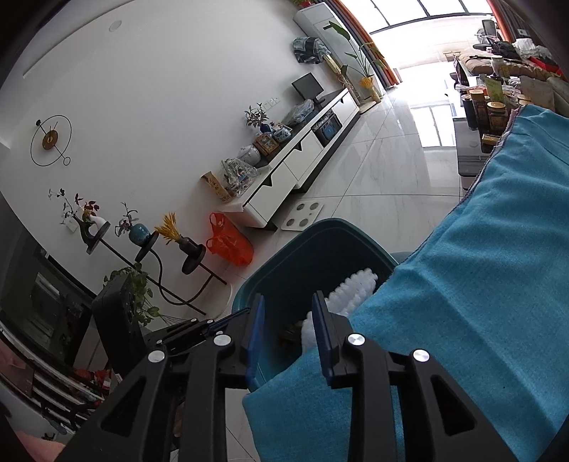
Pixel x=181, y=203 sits 61.1 inches from the camera.
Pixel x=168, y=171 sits 56.9 inches from the camera.
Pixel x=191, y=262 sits 57.0 inches from the camera.
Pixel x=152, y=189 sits 54.8 inches from the camera.
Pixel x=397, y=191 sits 47.1 inches from the camera.
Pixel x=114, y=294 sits 4.8 inches from the camera.
